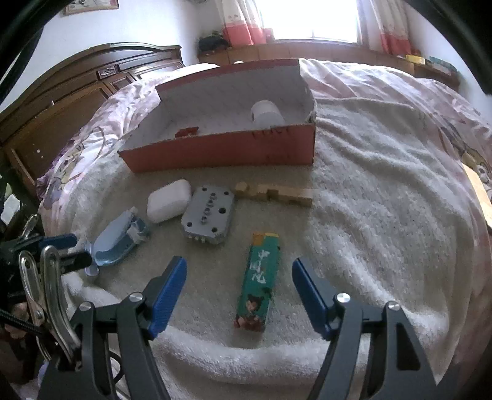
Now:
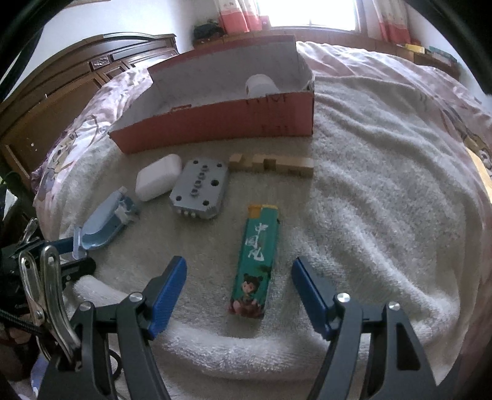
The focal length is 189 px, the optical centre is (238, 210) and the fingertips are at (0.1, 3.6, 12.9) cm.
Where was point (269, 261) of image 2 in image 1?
[270, 284]
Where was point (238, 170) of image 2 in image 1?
[243, 198]
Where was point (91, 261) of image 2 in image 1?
[103, 276]
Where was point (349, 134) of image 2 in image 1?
[347, 161]
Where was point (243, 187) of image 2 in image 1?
[248, 215]
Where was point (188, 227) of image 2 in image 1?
[198, 251]
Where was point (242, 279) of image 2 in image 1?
[246, 298]
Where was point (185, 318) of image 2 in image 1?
[194, 331]
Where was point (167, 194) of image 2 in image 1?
[177, 218]
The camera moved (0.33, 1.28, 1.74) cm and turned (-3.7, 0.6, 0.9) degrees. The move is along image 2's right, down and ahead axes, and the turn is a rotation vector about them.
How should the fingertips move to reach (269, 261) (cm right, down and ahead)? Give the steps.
Same point in image 1: (270, 284)
Lens distortion: small
Without the rotation = (270, 284) rotated by (3.7, -0.6, -0.9) degrees = (268, 270)
Shift in y = 270 - 261 = 9 px, too small to triangulate
Depth by eye ≈ 11.7 cm
Right of the camera ≈ 2.0 cm
Down from the camera ≈ 3.3 cm
From the fingertips = (right, down, depth) - fingertips = (2.0, 3.3, 11.7) - (0.1, 3.6, 12.9) = (1.9, -0.3, -1.2) cm
Is that point where the fingertips would close? yes
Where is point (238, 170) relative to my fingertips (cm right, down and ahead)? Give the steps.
Same point in image 1: (243, 198)
Lens distortion: small
Without the rotation = (243, 198) rotated by (3.7, -0.6, -0.9) degrees = (241, 186)
Shift in y = 186 - 170 = 16 px
Pixels from centre = 186 - 210 = -24 px
Depth = (focal length * move down - pixels from centre * move ahead) / shift = (189 * 1.28 - (-24) * 1.74) / 16 = (241.92 - (-41.76)) / 16 = 283.68 / 16 = 17.7 cm
Right of the camera = (x - centre x) * depth / focal length = (238 - 238) * 17.7 / 189 = 0.0 cm
Down from the camera = (y - centre y) * depth / focal length = (170 - 210) * 17.7 / 189 = -3.7 cm
From the fingertips = (right, down, depth) - fingertips = (0.0, -3.7, 17.7) - (0.1, 3.6, 12.9) = (-0.1, -7.3, 4.8) cm
Is that point where the fingertips would close? no
